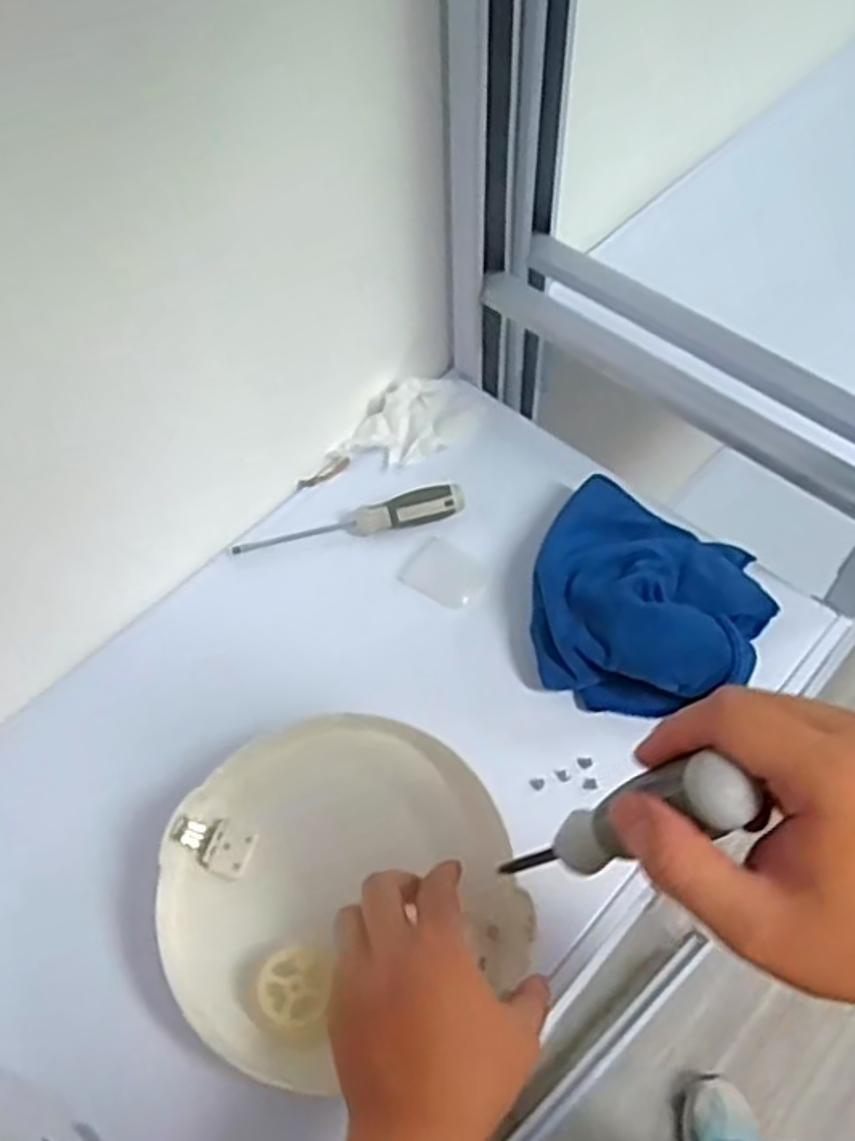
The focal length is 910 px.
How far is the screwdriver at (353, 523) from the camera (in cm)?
72.2
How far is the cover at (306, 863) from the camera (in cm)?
54.0
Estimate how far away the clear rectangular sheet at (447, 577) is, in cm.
70.0
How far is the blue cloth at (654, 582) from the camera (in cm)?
65.1
